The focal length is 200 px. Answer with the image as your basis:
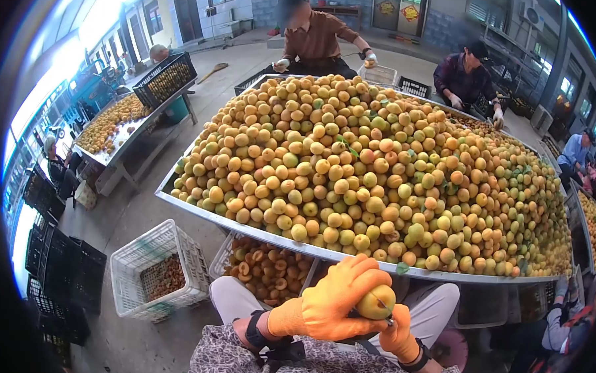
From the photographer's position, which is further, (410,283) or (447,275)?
(410,283)

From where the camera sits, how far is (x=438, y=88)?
3.482 feet

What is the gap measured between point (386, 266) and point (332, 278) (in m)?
0.32

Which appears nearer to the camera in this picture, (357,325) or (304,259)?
(357,325)

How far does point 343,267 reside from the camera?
0.770ft

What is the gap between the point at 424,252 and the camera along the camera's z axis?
19.53 inches

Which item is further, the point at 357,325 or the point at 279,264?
the point at 279,264

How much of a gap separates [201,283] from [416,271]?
0.81 meters

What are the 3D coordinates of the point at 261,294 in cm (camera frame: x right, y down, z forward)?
(-13.3, 37.5, 63.4)

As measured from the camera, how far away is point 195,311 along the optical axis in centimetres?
77.2

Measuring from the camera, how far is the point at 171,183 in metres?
0.70

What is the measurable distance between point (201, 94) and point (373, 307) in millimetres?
2454

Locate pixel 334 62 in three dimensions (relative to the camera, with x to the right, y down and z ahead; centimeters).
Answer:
(24.9, -89.6, 125.5)

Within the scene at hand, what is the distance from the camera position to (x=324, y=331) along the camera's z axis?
0.18 metres

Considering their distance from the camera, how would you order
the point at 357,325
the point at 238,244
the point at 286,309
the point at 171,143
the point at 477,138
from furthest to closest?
the point at 171,143
the point at 238,244
the point at 477,138
the point at 286,309
the point at 357,325

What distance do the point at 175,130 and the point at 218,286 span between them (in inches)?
58.82

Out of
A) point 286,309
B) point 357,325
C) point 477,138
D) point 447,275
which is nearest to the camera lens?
point 357,325

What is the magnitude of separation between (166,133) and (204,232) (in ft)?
3.58

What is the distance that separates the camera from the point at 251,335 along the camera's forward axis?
0.23 metres

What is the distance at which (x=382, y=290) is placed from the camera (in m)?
0.19

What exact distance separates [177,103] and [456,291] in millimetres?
2314

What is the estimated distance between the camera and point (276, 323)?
0.22m

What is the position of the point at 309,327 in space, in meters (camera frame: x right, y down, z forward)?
(0.010, 0.161, 0.192)
